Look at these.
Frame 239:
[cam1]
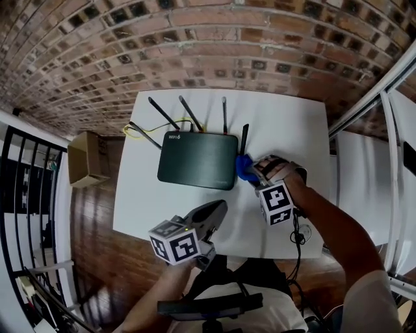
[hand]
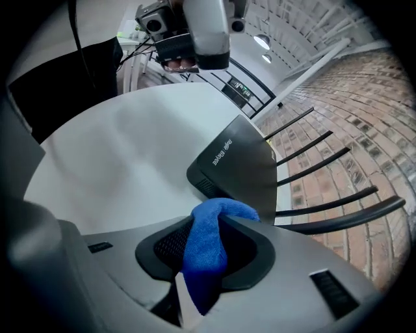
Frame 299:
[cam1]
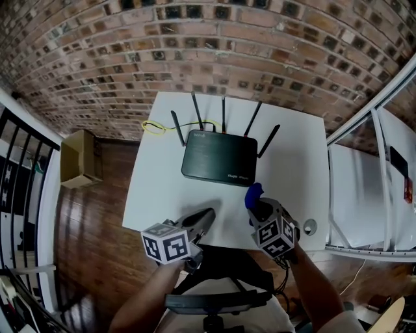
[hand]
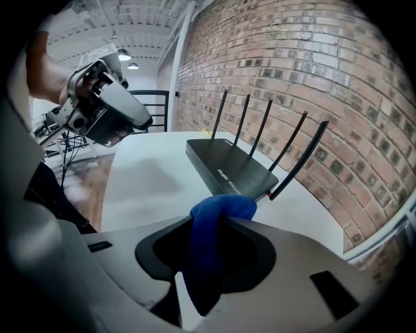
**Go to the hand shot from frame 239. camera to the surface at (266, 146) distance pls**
Depth: 27.2 centimeters.

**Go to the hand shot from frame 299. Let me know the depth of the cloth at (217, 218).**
10.1 centimeters or so.

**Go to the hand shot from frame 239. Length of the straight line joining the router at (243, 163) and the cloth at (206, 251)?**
That's roughly 14.6 centimeters.

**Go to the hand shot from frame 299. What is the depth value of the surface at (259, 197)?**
18.6 centimeters.

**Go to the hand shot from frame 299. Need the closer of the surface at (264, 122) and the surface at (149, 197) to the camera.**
Pretty sure it's the surface at (149, 197).

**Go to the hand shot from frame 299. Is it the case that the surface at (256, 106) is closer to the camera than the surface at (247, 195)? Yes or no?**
no

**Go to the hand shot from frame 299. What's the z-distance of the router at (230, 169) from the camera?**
Roughly 22.5 centimeters.

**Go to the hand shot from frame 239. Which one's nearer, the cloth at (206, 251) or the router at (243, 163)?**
That's the cloth.

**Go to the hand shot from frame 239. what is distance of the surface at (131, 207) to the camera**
10.1 centimeters from the camera.

